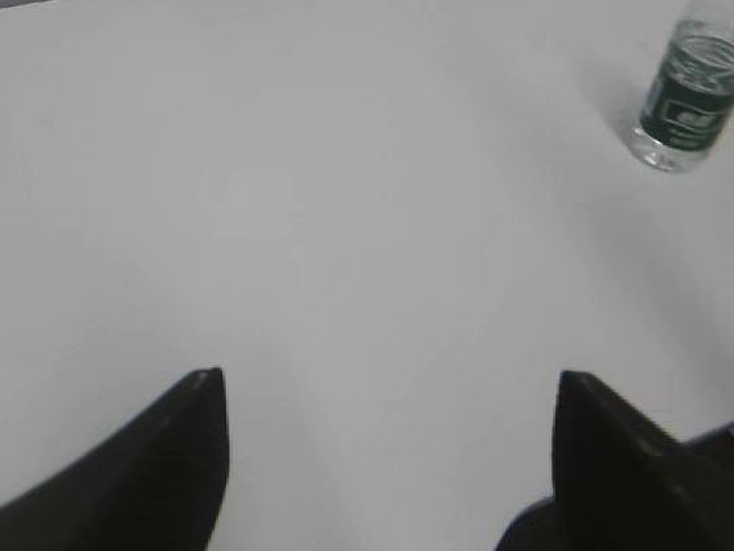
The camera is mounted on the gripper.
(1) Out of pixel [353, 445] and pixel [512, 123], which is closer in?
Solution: Pixel [353, 445] is closer to the camera.
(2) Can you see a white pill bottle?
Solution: no
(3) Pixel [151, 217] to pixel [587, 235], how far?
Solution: It comes to 31.2 cm.
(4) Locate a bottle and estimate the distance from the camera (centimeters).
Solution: [697, 74], 44.2 cm
